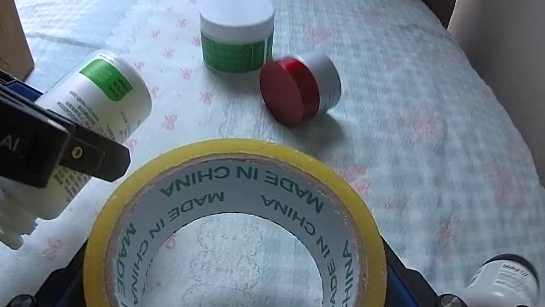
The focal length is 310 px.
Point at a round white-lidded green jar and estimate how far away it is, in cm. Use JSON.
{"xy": [237, 23], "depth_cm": 23.5}
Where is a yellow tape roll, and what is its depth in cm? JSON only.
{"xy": [276, 183], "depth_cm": 10.5}
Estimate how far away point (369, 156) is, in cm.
21.1
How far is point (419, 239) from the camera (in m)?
0.168
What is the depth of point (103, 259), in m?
0.082
